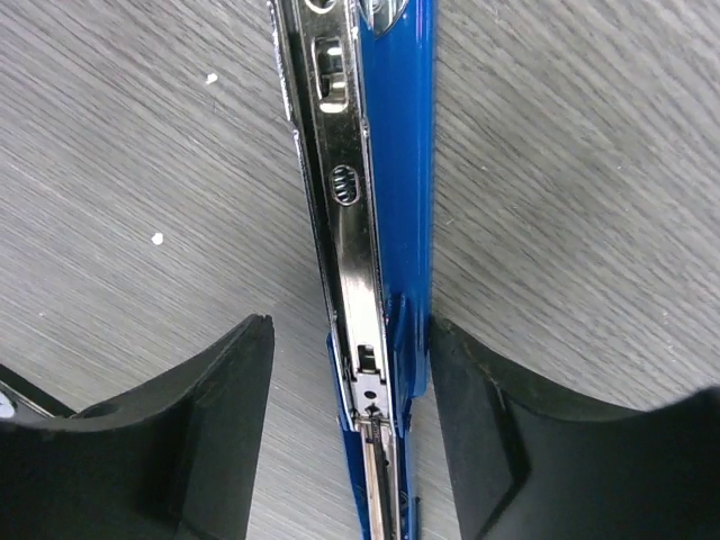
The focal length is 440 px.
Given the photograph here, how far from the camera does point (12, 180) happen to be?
0.15m

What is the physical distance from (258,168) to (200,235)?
35 millimetres

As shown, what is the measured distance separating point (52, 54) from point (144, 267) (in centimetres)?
7.2

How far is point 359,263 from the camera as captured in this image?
0.12 m

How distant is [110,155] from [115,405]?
0.10 m

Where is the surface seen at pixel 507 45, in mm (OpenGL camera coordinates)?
(34, 52, -101)

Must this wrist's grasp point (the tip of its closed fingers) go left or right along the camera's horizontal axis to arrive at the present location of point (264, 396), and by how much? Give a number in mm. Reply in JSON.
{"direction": "left", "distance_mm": 26}

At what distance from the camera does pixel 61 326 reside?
0.19 metres

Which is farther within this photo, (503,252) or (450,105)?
(503,252)

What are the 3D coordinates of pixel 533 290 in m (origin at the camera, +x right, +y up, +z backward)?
(0.053, -0.006, -0.136)

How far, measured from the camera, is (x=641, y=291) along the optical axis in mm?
129

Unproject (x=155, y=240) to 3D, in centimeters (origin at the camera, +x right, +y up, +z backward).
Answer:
(-7.2, 1.1, -15.5)

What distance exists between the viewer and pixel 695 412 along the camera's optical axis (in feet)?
0.13

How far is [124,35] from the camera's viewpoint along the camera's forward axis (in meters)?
0.12

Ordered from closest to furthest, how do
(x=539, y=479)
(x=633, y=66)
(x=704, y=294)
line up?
(x=539, y=479) < (x=633, y=66) < (x=704, y=294)

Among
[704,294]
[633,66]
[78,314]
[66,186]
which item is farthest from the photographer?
[78,314]

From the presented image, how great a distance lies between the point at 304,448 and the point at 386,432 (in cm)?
8.0

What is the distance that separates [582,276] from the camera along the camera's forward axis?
130mm

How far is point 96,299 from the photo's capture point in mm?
179

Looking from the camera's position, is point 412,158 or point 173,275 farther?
point 173,275

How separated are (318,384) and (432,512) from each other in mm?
99

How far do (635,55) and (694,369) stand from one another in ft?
0.33

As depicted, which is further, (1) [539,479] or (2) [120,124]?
(2) [120,124]

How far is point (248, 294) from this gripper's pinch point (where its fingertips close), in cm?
4.1

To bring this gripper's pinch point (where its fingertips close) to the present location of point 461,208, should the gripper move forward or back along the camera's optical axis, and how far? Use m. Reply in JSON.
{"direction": "back", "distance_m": 0.024}

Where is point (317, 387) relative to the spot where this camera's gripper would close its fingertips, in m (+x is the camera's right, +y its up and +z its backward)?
(-0.014, -0.029, -0.033)

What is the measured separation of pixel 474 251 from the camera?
0.435ft
